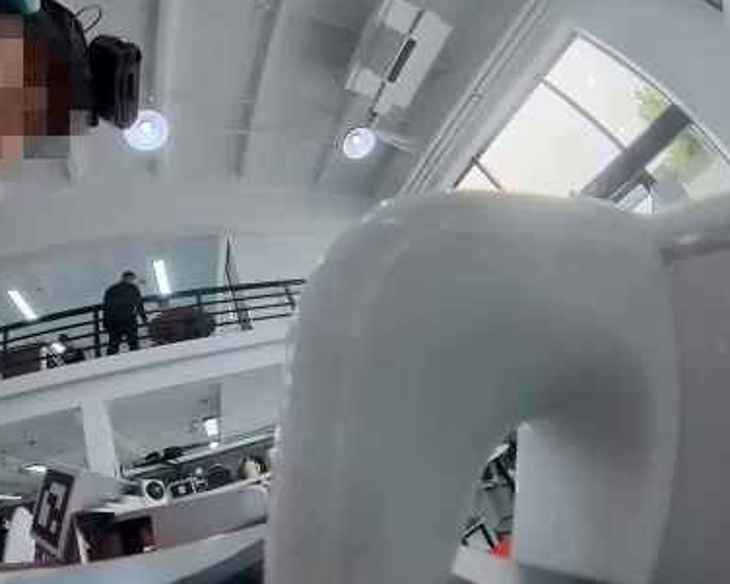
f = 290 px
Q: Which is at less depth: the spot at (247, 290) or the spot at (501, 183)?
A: The spot at (247, 290), it seems.
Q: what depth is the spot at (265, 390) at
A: Roughly 12.1 ft.
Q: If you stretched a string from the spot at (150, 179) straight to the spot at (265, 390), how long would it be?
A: approx 12.4 ft
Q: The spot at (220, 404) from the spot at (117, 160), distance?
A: Looks like 12.9 ft.
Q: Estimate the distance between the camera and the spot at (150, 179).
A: I'd say 12.9 ft.
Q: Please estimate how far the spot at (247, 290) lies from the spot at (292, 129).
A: I'd say 8.5 ft.
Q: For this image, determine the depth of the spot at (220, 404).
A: Roughly 11.6 ft from the viewpoint.
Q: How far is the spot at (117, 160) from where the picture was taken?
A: That's 11.2 ft.
